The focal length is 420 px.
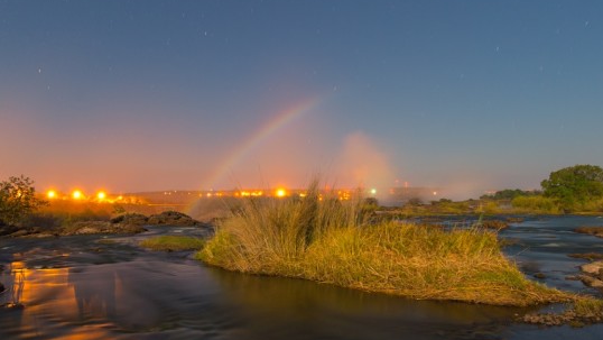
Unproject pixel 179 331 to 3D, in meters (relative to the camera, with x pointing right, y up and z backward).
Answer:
(-1.99, -2.62, -6.35)

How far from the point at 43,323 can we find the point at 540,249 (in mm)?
20297

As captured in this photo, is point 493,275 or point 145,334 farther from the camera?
point 493,275

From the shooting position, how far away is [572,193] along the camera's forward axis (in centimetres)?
6167

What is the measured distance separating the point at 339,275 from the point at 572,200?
59347 mm

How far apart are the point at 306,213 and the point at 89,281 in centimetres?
649

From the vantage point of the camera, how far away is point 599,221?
40.3 m

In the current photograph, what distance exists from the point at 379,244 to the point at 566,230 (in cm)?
2558

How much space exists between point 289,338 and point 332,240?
18.1ft

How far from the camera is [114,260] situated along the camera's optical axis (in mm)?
14463

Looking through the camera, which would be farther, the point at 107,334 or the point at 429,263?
the point at 429,263

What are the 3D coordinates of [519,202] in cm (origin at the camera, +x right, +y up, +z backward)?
(3041, -522, -6538)

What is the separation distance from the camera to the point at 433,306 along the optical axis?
8604mm

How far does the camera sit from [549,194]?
64.9m

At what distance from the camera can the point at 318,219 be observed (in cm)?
1269

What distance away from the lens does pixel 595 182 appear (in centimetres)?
6462

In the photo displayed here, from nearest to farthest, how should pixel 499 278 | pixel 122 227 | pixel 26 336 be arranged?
pixel 26 336, pixel 499 278, pixel 122 227

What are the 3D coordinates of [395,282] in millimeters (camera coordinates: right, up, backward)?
(2055, -2633, -9856)

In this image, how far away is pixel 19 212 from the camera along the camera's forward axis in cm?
3271

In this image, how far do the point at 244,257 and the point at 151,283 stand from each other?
10.2 feet

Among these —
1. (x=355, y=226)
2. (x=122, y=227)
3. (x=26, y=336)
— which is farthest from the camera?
(x=122, y=227)

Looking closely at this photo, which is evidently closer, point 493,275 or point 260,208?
point 493,275

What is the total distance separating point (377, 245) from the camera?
437 inches
